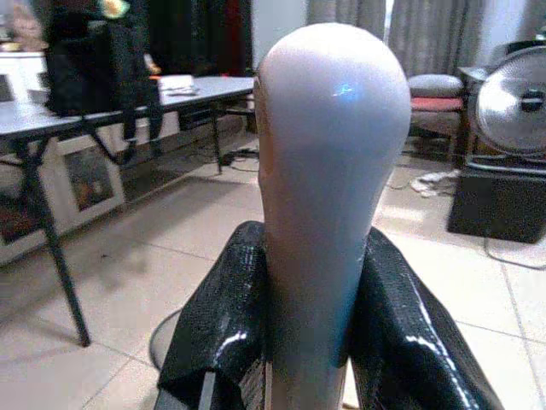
Which is the far one, pixel (306,308) or pixel (187,90)? -> Pixel (187,90).
depth from camera for the broom handle at (332,196)
I need it in inches. -> 2.4 in.
the camera and pixel (101,44) more than 20 in apart? Yes or no? -> Yes.
I need to know: is pixel (363,125) nearer the camera than pixel (66,63) is? Yes or no? -> Yes.
Estimate the distance that separates pixel (306,308) and the broom handle at (332,196). I need it in inches. -> 0.9 in.
Pixel (336,262) is how far from the camera (inches)? -> 2.5 in.
Distance of pixel (375,319) from the lens (inches)? -> 2.5 in.
Distance of pixel (101,44) relative to pixel (66,63) (inches)? -> 4.4 in.
